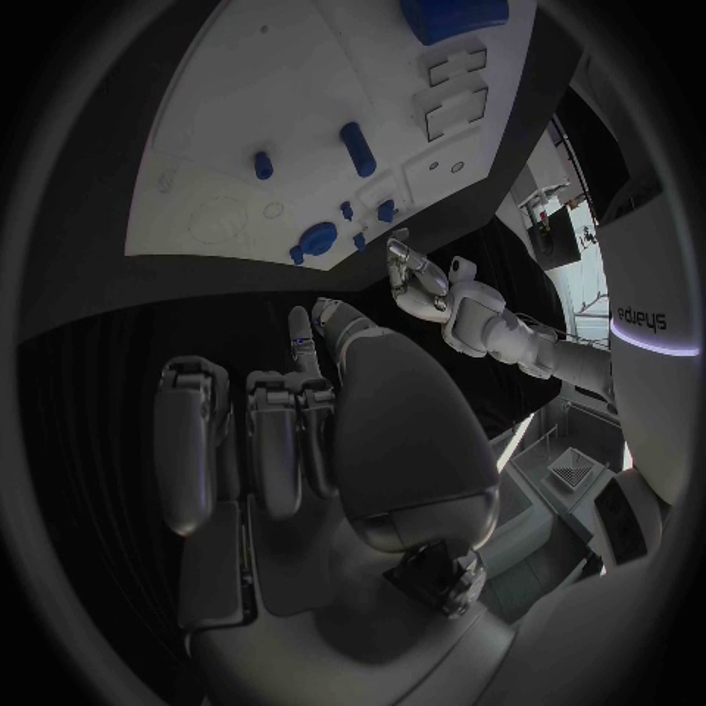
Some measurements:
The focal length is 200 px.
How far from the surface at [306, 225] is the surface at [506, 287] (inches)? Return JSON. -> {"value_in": 63.1}
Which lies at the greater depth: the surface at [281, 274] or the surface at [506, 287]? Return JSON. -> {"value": "surface at [506, 287]"}
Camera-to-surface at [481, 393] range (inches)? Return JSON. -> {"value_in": 42.0}
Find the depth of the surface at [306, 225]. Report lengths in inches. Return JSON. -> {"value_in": 9.9}
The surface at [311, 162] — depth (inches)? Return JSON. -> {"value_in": 5.5}
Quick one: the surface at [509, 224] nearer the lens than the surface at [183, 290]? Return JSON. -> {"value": false}
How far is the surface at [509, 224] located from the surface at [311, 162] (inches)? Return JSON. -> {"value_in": 73.2}
